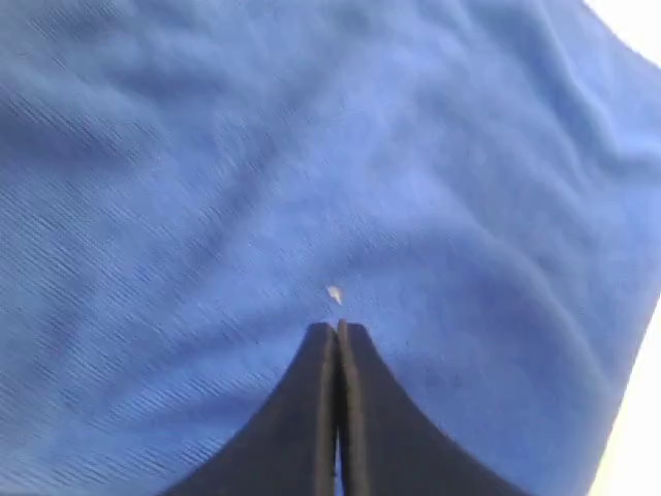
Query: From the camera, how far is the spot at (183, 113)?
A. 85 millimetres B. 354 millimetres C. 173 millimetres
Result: C. 173 millimetres
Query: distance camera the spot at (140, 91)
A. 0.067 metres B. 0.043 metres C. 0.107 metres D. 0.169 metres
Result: D. 0.169 metres
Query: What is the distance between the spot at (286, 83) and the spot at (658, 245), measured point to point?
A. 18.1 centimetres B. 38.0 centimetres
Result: A. 18.1 centimetres
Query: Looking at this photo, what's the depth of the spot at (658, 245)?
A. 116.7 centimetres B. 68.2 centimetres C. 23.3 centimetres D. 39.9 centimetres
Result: C. 23.3 centimetres
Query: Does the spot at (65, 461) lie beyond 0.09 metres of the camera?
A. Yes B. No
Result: A. Yes
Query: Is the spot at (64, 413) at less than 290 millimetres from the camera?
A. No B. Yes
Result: B. Yes
